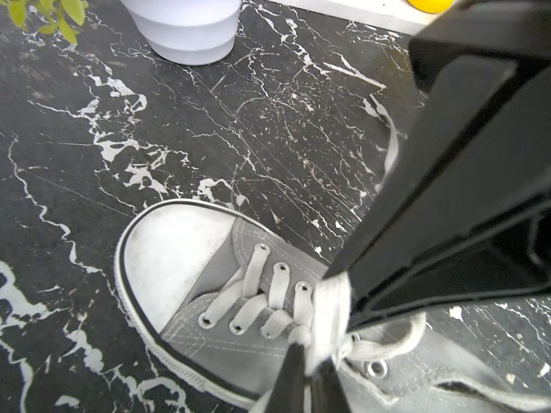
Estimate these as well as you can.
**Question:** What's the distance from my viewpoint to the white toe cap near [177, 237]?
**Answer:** Roughly 14.0 cm

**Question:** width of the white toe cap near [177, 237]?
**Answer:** Roughly 4.5 cm

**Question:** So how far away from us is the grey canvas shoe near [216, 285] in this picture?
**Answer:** Roughly 13.3 cm

